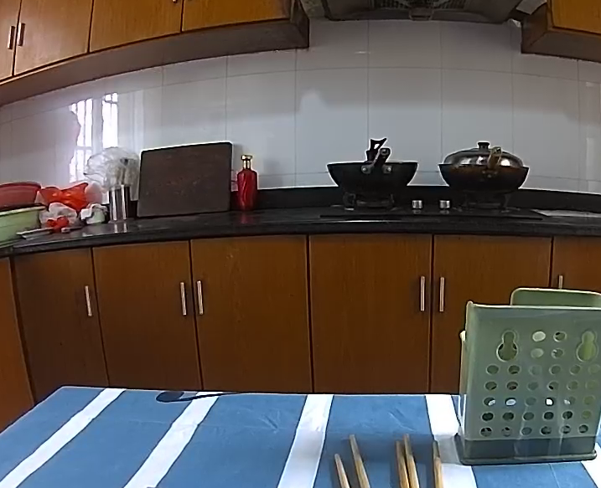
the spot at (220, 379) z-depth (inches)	66
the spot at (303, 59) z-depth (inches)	83
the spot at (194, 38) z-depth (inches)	74
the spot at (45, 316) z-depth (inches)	69
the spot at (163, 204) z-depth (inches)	85
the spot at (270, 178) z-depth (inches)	85
